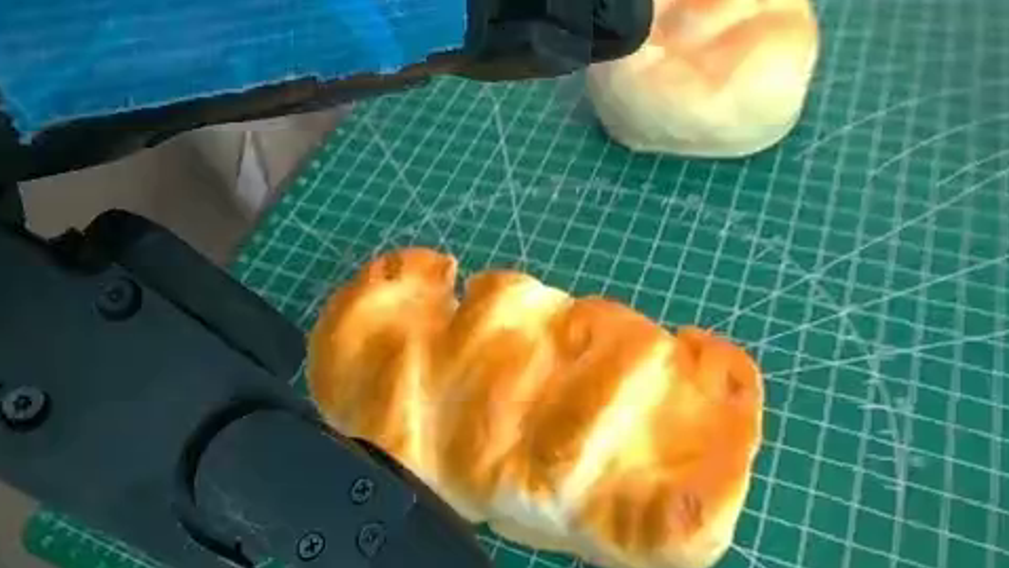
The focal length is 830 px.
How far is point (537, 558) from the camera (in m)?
0.21
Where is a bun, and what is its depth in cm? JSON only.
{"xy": [581, 429], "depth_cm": 18.6}
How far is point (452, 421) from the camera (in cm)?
19.8
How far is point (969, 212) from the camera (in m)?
0.25
